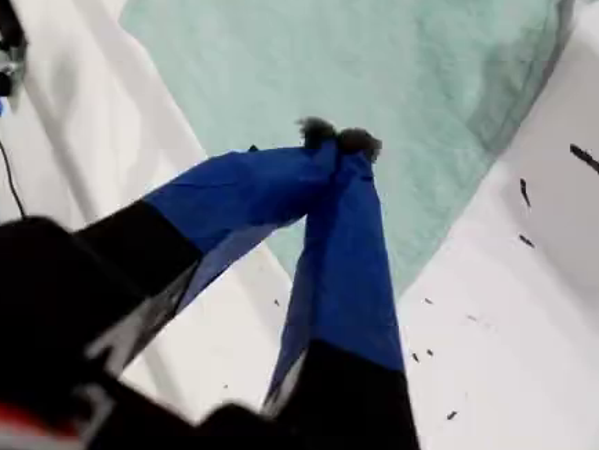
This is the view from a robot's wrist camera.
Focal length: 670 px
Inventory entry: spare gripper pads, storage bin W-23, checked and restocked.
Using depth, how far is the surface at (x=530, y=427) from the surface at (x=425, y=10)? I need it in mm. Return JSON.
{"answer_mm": 162}
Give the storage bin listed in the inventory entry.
Bin W-23
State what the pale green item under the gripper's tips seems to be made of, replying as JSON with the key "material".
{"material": "fabric"}
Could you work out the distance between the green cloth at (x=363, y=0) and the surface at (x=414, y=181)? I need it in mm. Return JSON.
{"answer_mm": 80}
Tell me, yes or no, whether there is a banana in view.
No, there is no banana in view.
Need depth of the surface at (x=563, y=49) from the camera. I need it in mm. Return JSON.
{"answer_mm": 218}
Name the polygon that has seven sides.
A heptagon
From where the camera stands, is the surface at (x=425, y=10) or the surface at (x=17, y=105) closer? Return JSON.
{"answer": "surface at (x=425, y=10)"}
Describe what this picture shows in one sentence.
A gripper with two blue-covered fingers with dark tips is closed over a pale green cloth on a white surface scattered with small black bits.
